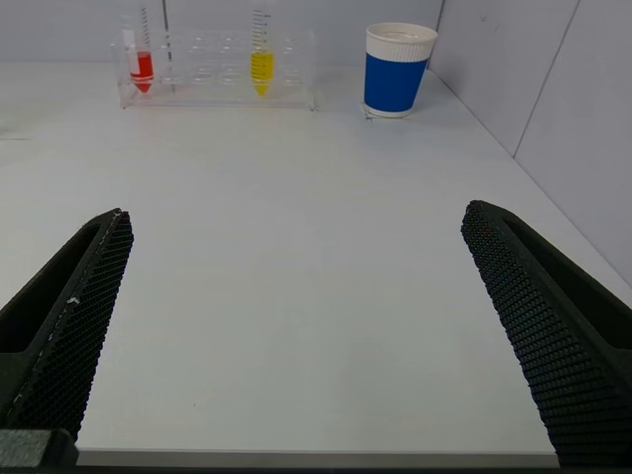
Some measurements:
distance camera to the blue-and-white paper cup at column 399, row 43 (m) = 0.46
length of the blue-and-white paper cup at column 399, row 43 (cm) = 11
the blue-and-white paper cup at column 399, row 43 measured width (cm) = 6
